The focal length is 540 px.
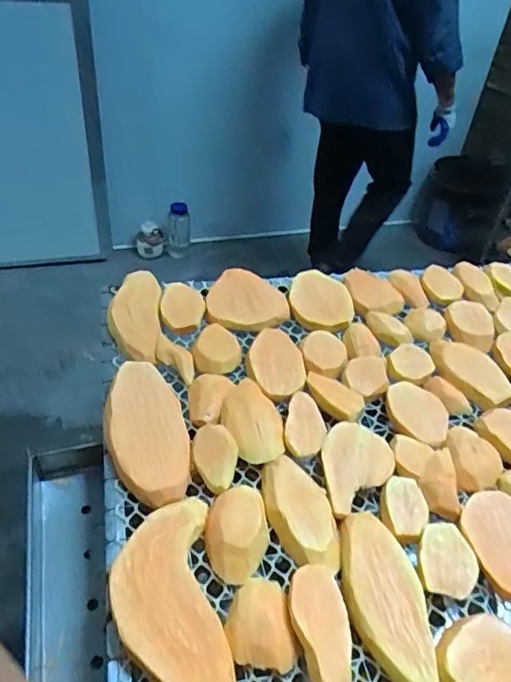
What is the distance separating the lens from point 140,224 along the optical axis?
220.8 cm

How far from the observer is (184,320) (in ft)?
2.367

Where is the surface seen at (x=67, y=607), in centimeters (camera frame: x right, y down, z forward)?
(-18.4, 25.9, 52.3)

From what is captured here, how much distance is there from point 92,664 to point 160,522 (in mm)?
134

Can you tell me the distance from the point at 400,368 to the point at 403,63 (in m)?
1.343

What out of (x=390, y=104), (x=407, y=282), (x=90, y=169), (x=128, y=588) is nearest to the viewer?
(x=128, y=588)

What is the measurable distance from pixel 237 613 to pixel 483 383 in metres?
0.427

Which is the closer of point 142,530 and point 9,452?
point 142,530

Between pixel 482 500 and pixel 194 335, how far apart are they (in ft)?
1.301

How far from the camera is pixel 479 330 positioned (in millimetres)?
773

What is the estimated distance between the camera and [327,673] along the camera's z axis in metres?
0.436

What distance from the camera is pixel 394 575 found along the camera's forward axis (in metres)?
0.501

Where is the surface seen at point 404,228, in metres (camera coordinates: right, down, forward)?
(0.741, -0.561, 2.671)

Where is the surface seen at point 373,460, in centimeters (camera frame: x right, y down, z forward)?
(13.1, 13.3, 59.6)

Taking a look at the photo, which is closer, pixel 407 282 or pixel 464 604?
pixel 464 604

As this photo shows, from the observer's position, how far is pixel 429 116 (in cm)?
174.9

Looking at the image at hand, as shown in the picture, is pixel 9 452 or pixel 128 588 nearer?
pixel 128 588

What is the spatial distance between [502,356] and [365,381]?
213 millimetres

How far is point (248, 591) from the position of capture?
488 mm

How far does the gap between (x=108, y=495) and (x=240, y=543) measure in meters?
0.144

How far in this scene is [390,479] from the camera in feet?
1.912

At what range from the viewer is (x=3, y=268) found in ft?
7.007

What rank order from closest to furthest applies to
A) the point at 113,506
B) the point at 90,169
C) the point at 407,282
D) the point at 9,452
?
the point at 113,506 < the point at 407,282 < the point at 9,452 < the point at 90,169
